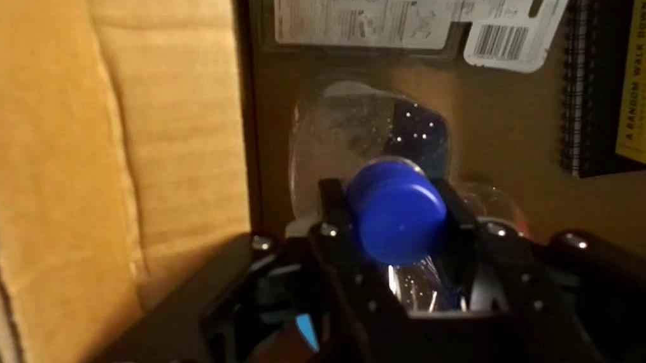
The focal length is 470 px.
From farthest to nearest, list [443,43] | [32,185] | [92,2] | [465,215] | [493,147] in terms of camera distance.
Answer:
[493,147], [443,43], [465,215], [92,2], [32,185]

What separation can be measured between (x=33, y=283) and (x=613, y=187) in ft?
1.155

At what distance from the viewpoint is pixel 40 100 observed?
73 millimetres

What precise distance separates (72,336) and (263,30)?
220 mm

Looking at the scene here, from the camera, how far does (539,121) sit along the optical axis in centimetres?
31.1

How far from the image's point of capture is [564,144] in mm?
317

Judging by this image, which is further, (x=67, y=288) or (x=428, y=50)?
(x=428, y=50)

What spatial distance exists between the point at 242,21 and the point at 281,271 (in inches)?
7.66

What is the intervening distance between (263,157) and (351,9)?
0.368ft

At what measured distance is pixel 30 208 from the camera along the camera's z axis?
7.0 centimetres

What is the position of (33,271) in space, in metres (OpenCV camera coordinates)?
(-0.044, 0.014, 0.070)

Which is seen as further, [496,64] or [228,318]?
[496,64]

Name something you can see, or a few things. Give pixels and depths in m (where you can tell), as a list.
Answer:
- water bottle (401, 223)
- spiral notebook (587, 82): 0.300 m

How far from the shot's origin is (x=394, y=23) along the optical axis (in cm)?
27.0

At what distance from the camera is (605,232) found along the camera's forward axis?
1.102 ft

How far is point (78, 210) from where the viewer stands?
0.084 meters

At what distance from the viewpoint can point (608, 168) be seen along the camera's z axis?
316mm

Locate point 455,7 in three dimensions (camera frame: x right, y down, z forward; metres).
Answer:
(0.076, -0.100, 0.268)
